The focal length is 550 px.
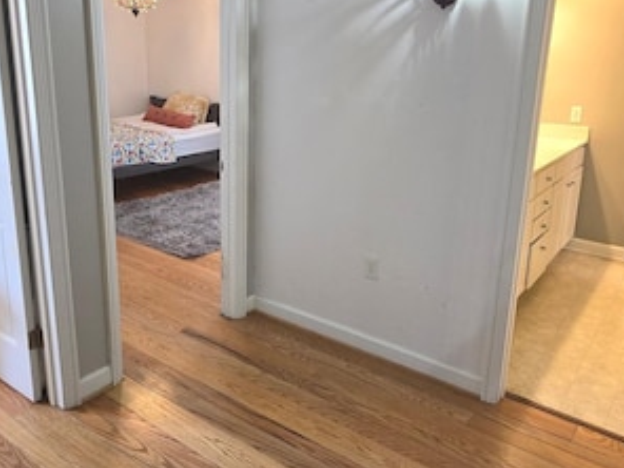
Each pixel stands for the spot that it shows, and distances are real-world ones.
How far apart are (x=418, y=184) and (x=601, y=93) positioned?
2.46m

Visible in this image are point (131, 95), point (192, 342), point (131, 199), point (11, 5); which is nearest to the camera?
point (11, 5)

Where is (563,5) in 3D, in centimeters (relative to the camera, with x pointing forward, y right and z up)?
(408, 194, 177)

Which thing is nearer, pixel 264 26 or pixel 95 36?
pixel 95 36

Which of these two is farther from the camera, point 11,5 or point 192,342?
point 192,342

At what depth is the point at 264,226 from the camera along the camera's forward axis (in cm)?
313

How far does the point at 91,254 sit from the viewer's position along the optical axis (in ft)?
7.72

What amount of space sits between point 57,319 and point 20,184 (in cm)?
56

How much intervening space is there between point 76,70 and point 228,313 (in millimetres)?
1621

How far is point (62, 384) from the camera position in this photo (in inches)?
92.8

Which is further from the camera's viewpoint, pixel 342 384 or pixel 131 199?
pixel 131 199

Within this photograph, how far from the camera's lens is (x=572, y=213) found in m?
4.13

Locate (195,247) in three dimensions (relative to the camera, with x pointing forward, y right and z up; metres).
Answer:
(4.23, -0.89, -0.09)

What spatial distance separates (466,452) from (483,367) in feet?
1.39

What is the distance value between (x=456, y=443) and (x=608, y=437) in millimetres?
641

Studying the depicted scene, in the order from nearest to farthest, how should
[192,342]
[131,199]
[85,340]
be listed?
[85,340] < [192,342] < [131,199]

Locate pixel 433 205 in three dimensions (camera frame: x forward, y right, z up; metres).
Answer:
(2.50, 0.55, 0.14)

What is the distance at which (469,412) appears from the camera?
2475 millimetres

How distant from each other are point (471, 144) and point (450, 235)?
0.43 meters

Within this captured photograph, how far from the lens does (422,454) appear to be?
2226 mm

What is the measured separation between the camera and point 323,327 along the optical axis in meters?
3.05

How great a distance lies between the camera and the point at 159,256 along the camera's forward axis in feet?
13.4

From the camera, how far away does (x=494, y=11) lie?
6.87 feet
